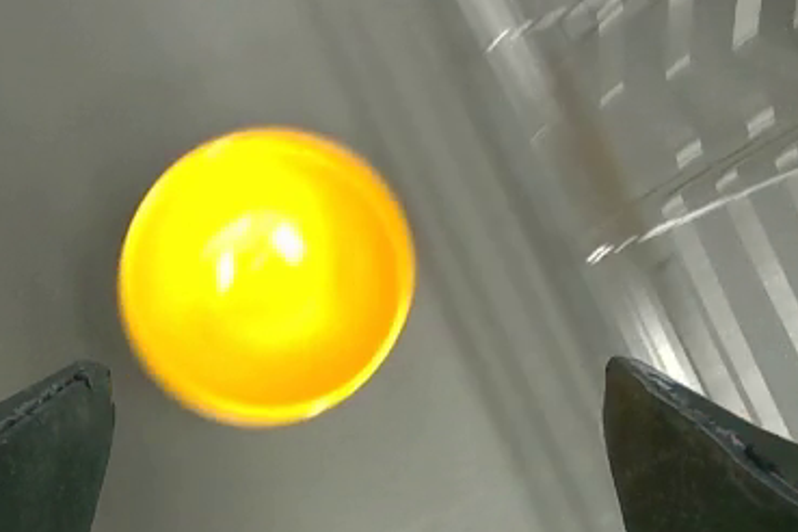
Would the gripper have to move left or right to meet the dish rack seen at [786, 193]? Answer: Easy: right.
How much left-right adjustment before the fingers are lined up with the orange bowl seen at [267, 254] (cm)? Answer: It comes to 3.7 centimetres to the left.
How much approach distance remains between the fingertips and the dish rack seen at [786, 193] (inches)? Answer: Around 8.1 inches to go.
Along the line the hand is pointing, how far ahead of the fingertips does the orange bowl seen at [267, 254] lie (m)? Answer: 0.157 metres in the pointing direction.
